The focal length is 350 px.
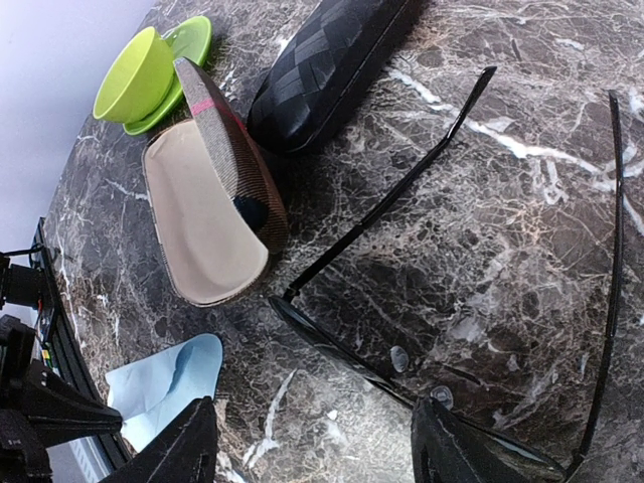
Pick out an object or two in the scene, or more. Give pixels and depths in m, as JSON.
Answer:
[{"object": "open brown case", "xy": [212, 222], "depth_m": 0.211}, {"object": "sunglasses", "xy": [337, 347], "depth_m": 0.162}]

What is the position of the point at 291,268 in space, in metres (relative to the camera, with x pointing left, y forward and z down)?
(0.012, 0.187, 0.014)

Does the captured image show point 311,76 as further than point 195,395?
No

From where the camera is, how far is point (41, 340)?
1.294 feet

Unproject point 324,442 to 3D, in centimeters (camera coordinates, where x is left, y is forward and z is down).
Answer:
(-0.6, 15.2, 9.9)

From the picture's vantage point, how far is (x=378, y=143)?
0.175 m

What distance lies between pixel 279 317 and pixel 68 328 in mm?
341

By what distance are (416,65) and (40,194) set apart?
0.696 meters

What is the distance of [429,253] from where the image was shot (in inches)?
5.84

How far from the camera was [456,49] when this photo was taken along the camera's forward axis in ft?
0.527

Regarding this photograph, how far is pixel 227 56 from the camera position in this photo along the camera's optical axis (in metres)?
0.281

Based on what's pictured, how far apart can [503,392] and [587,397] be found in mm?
37

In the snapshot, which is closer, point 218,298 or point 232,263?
point 218,298

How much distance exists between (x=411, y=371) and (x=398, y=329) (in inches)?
0.78

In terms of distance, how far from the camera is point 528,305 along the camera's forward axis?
120mm

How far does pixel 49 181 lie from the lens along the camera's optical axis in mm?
534

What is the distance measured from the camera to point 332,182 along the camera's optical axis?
18.5 cm
